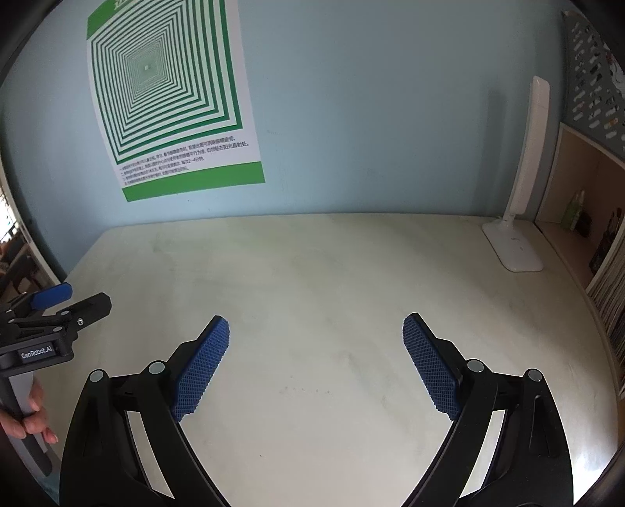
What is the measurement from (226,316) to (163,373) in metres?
0.282

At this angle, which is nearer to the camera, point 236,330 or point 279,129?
point 236,330

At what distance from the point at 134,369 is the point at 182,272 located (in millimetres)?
217

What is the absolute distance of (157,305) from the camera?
356 millimetres

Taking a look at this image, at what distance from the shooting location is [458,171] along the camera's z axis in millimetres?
419

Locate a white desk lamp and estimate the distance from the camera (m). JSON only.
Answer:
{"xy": [513, 244], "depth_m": 0.361}

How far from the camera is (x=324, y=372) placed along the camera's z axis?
257mm

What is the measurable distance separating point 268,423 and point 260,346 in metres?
0.104

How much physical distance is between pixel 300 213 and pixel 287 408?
0.413 metres

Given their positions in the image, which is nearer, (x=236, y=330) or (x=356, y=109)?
(x=236, y=330)

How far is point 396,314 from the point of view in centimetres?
30.7

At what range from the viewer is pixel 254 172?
1.604ft

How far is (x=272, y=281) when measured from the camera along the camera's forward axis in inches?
14.95

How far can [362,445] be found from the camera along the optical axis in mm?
183

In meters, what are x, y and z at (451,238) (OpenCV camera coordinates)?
(0.265, -0.032, 0.414)

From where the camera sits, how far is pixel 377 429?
19.5cm

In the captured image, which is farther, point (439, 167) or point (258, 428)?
point (439, 167)

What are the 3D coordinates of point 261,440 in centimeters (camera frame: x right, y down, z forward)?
(-5.8, 20.0, 19.5)
